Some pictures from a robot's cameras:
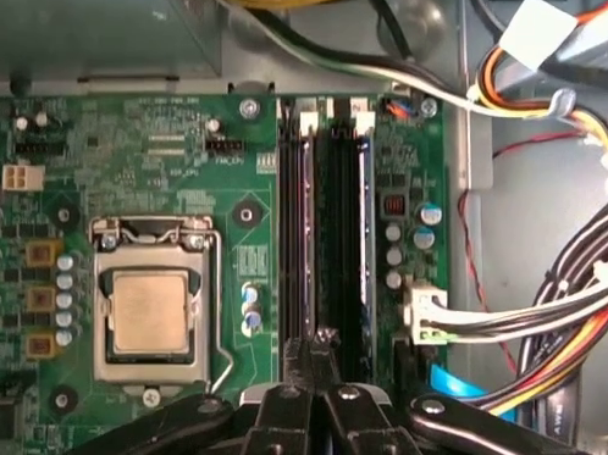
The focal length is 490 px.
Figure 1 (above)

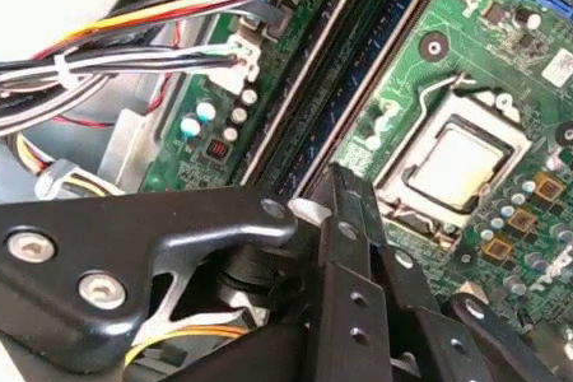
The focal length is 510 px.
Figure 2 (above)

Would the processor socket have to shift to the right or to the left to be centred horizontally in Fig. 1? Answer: right
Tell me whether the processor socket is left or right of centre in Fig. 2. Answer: right
